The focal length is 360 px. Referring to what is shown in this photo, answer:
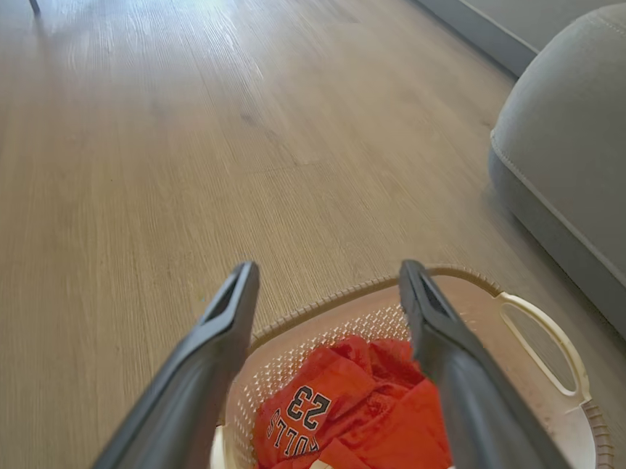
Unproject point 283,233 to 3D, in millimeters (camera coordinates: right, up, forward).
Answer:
(-45, 3, 557)

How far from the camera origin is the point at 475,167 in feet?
2.332

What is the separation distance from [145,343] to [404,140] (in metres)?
0.590

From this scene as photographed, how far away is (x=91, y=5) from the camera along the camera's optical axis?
96.0cm

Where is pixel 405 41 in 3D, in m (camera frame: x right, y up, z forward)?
(0.279, 0.585, 1.043)

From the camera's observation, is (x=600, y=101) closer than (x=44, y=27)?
Yes

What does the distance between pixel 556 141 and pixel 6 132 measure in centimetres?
87.7

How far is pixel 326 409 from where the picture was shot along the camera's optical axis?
0.326 metres

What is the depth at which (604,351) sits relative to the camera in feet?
1.573

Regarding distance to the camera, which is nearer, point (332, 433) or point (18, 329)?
point (332, 433)

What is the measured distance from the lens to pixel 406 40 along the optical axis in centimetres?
105.1

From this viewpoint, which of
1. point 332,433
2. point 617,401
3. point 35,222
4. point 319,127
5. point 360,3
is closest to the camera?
point 332,433

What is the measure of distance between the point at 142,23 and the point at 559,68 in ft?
3.164

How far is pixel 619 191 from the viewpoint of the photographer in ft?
1.287

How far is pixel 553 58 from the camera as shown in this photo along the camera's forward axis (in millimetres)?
431

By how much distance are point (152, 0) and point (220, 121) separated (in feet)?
1.988

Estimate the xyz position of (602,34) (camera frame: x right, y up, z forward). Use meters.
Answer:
(0.340, 0.237, 0.378)

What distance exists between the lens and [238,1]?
1078 millimetres

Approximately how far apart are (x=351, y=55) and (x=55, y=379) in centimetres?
92.5

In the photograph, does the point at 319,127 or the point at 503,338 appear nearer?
the point at 503,338

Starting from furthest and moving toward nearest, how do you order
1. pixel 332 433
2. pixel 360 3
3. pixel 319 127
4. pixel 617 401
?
pixel 360 3 > pixel 319 127 > pixel 617 401 > pixel 332 433

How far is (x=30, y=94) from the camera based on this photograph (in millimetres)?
704

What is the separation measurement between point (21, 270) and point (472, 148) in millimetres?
807
